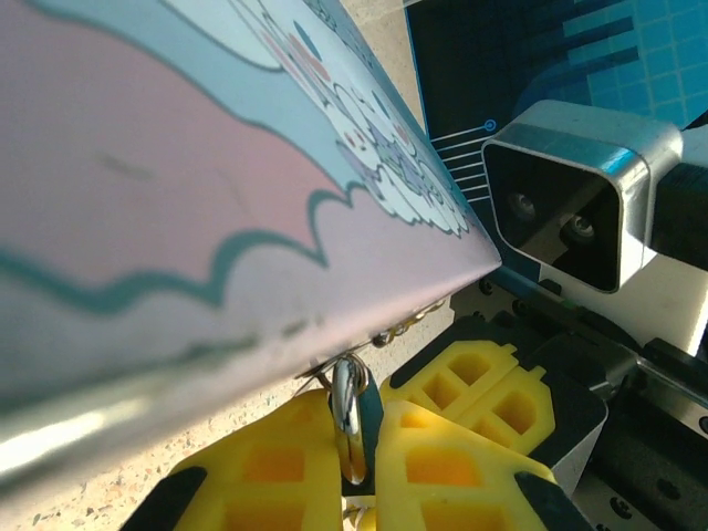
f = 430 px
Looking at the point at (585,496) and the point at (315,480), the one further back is the point at (585,496).
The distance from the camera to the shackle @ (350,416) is seventy-three millimetres.
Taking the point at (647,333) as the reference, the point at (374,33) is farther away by three hundred forty-eight millimetres.
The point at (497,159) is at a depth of one hundred seventeen millimetres.
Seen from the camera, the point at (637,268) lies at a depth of one hundred twelve millimetres.
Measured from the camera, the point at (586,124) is one hundred five millimetres away.
